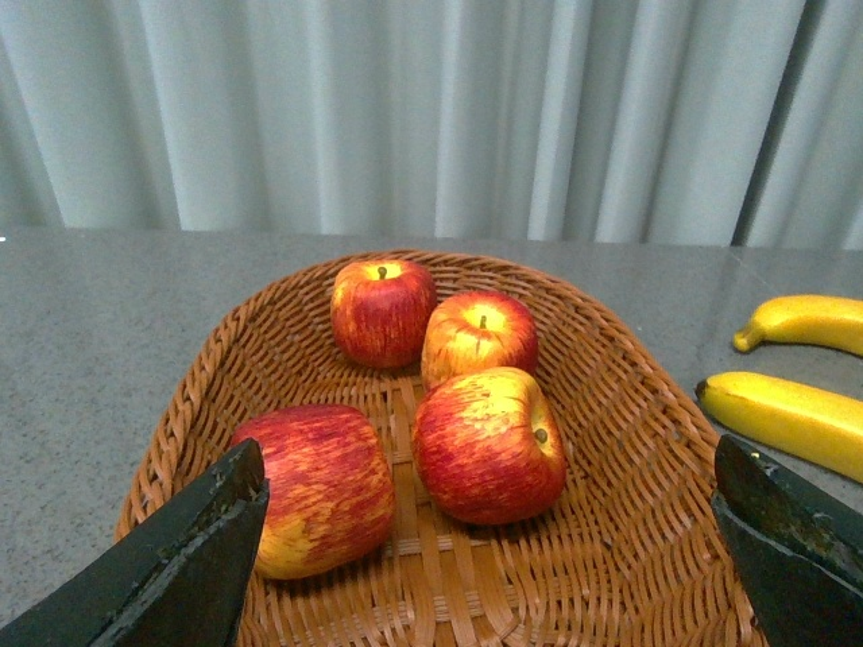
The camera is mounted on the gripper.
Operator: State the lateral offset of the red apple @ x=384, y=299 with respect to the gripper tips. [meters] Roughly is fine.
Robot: 0.04 meters to the left.
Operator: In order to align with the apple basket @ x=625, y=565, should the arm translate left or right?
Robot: Right.
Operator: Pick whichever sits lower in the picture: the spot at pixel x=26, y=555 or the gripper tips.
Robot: The spot at pixel x=26, y=555.
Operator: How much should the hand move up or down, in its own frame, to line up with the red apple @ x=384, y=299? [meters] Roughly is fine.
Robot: 0.07 meters down.
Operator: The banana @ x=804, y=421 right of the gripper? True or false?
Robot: True.
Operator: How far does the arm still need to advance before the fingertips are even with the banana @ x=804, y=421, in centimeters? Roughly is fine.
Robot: About 16 centimeters.
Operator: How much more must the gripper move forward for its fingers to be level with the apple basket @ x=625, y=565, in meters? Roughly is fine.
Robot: About 0.07 meters.
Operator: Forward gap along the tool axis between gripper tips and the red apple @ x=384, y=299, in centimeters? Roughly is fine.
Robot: About 21 centimeters.
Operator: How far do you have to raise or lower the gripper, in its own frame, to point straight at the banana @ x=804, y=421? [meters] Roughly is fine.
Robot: 0.13 meters down.
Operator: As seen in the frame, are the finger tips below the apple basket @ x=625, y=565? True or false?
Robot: False.
